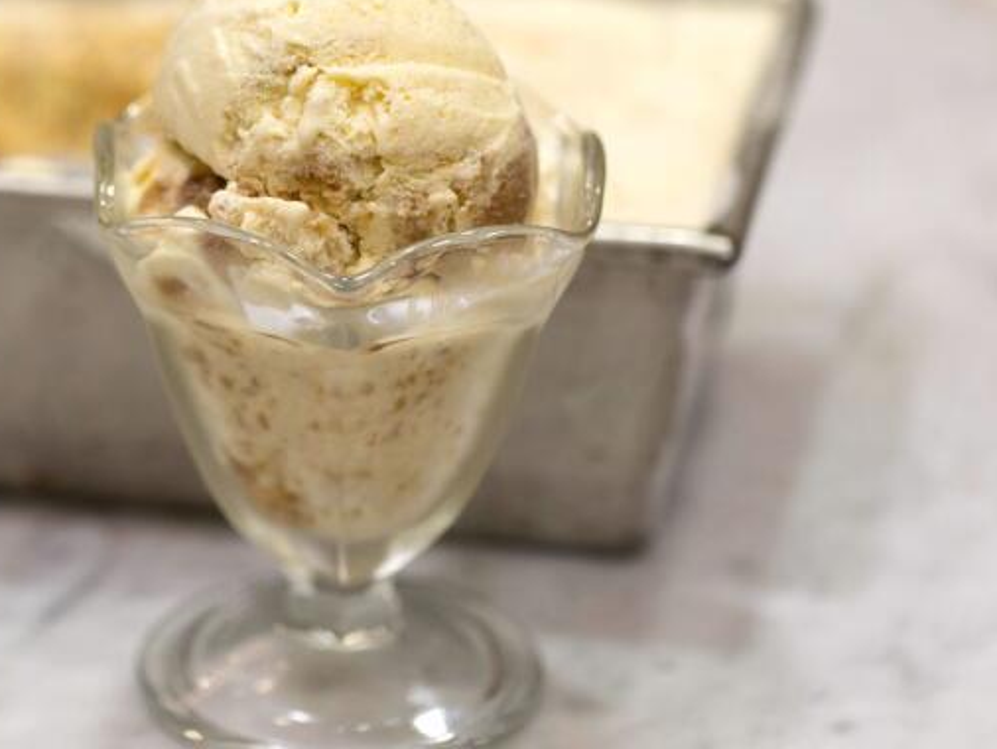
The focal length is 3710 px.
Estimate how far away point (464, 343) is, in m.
0.58
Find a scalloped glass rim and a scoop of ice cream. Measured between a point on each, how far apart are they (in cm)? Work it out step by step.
Scalloped glass rim: at (398, 259), depth ≈ 56.3 cm
Scoop of ice cream: at (345, 109), depth ≈ 57.4 cm
Offset in the image plane ≈ 2.4 cm
Depth offset = 57.4 − 56.3 = 1.1 cm
Total distance = √(offset in the image plane² + depth offset²) = √(2.4² + 1.1²) = 2.6 cm
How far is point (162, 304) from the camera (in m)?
0.58
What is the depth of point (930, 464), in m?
0.69
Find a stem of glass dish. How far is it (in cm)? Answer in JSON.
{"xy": [343, 613], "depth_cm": 62.9}
